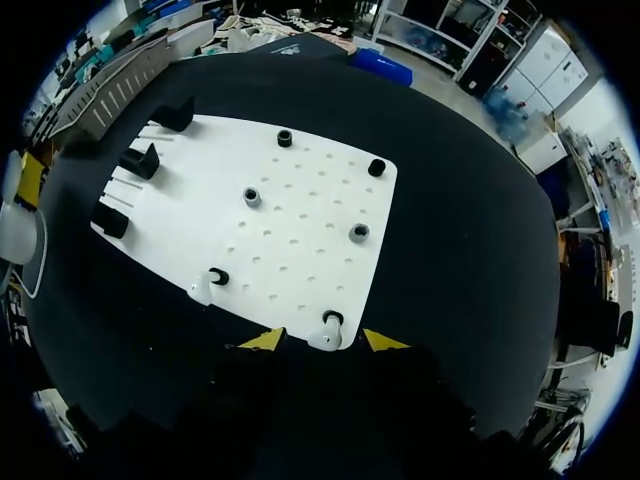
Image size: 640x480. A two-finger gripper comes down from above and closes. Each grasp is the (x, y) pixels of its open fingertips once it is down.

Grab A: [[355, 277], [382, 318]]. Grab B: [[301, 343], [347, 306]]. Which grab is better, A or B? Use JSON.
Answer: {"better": "B", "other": "misses"}

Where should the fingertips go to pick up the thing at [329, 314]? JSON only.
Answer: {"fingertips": [[305, 307], [348, 347]]}

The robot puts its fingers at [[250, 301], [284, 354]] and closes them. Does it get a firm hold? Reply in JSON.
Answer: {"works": false, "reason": "misses"}

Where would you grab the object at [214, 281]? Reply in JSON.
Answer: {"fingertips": [[194, 279], [239, 291]]}

